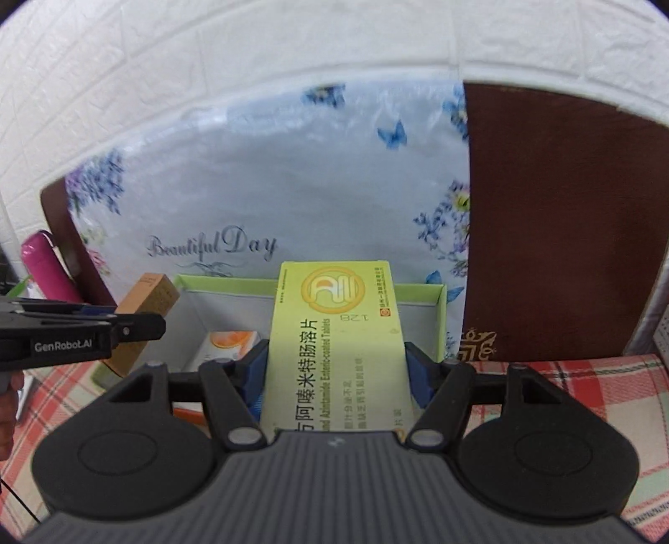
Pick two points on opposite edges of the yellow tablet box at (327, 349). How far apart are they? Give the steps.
Physical span: about 5.9 cm
Opposite edges: (269, 350), (403, 348)
Span in pixels = sqrt((403 - 269)^2 + (350 - 348)^2) = 134 px
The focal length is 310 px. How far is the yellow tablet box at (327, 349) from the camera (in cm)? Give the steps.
Distance = focal length * physical span / span in pixels = 310 * 5.9 / 134 = 13.6 cm
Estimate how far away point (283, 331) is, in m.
0.14
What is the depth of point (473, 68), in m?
0.17
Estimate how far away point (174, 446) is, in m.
0.05
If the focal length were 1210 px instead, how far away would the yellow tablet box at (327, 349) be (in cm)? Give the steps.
Distance = focal length * physical span / span in pixels = 1210 * 5.9 / 134 = 53.3 cm
